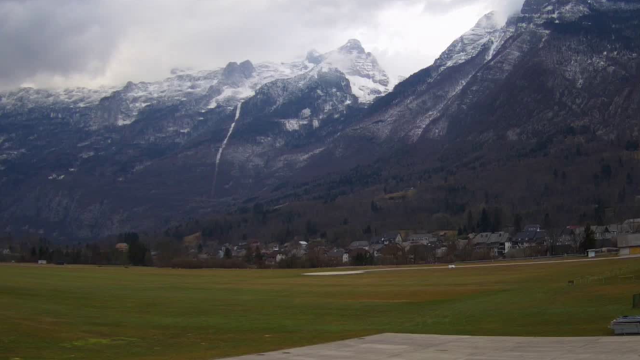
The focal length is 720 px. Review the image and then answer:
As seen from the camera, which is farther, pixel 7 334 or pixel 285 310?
pixel 285 310

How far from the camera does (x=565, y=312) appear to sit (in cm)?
5586

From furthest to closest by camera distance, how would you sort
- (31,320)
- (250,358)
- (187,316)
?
(187,316) > (31,320) > (250,358)

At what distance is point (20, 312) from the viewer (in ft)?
178

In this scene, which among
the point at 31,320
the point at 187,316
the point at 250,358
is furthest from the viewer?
the point at 187,316

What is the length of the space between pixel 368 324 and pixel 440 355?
1579cm

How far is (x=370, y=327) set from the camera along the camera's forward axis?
5321 centimetres

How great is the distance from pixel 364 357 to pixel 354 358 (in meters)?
0.62

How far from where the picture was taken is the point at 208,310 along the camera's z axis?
63.6 metres

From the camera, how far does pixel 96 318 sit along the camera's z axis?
5436 cm

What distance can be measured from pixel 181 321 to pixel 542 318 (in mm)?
26865

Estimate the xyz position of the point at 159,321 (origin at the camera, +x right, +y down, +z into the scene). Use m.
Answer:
(-12.25, 10.78, 54.87)

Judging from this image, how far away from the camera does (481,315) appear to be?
57644 mm

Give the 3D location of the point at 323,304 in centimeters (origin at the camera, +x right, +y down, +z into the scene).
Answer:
(26, 1210, 7096)

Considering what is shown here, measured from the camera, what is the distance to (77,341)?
4294 centimetres

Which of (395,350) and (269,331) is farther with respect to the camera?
(269,331)

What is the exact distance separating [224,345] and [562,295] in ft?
120

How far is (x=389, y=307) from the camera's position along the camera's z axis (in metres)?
66.5

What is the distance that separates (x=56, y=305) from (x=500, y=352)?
128ft

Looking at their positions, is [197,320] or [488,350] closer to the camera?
[488,350]

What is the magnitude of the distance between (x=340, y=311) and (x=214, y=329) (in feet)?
52.1

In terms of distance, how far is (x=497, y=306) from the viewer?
207ft

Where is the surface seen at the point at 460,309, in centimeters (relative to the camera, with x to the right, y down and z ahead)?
(1199, 1105, 6292)
